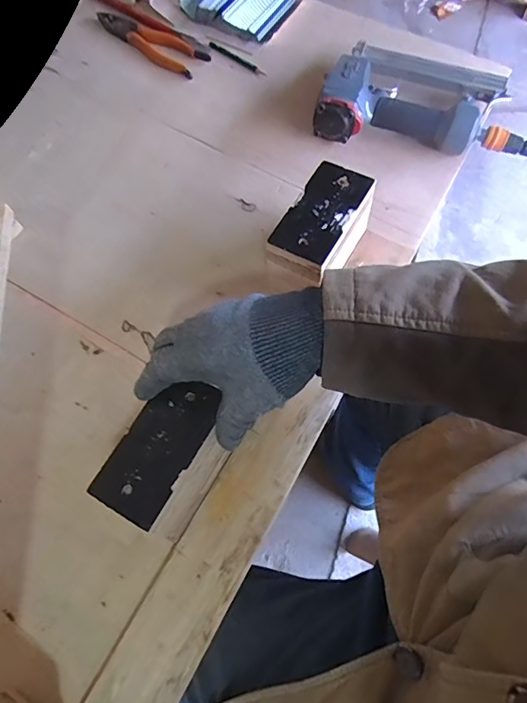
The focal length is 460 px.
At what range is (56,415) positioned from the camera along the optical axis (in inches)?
18.07

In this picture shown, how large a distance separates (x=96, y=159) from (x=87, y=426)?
0.349 m

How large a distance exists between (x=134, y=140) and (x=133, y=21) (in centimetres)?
22.6

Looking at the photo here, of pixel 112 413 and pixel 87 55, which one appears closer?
pixel 112 413

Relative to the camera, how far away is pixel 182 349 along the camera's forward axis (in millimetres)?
327

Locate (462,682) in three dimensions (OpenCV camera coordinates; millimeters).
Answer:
(85, 142, 198)

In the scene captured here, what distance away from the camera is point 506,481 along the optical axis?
1.379 ft

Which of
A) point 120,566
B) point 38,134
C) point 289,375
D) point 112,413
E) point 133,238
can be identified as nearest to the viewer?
point 289,375

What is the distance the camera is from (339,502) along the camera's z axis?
39.13 inches

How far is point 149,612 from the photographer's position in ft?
1.226

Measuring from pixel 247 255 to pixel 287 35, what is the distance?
14.52 inches

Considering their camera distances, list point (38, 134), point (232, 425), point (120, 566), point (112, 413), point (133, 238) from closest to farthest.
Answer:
point (232, 425)
point (120, 566)
point (112, 413)
point (133, 238)
point (38, 134)

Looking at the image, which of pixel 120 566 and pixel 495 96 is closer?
pixel 120 566

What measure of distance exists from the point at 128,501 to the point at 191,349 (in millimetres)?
122

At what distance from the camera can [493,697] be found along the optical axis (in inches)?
7.25

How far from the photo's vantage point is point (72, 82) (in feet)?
2.108

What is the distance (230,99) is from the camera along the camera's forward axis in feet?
2.054

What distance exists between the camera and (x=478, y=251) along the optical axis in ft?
4.009

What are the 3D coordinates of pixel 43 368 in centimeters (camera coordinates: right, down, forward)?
(-22.9, 1.7, 48.0)

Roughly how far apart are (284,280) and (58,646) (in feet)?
1.240

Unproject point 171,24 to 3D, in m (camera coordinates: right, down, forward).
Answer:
(-0.136, -0.482, 0.679)

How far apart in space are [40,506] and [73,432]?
0.071 m

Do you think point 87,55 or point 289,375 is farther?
point 87,55
